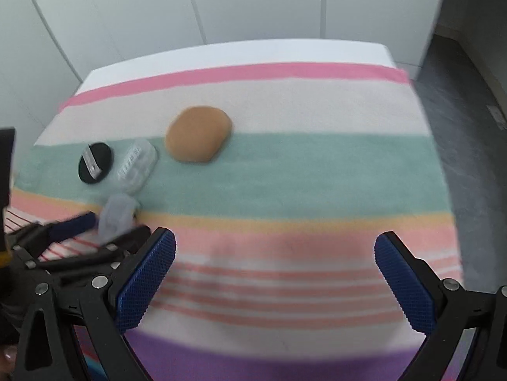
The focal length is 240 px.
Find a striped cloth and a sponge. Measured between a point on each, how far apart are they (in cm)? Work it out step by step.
Striped cloth: pixel (311, 166), depth ~ 20.7 cm
Sponge: pixel (198, 139), depth ~ 21.4 cm
Difference in the image plane ~ 10.5 cm
Depth difference = 21.4 - 20.7 = 0.7 cm
Straight-line distance = sqrt(difference in the image plane**2 + depth difference**2) = sqrt(10.5**2 + 0.7**2) = 10.5 cm
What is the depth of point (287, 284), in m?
0.159
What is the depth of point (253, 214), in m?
0.189
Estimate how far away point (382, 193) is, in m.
0.188
